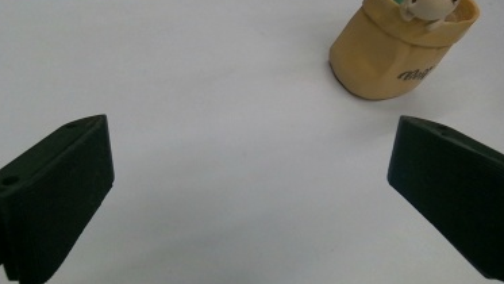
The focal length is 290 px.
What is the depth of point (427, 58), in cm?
21.5
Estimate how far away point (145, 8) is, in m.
0.28
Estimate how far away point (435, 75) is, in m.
0.28
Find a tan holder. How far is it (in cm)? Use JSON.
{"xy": [387, 52], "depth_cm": 21.4}
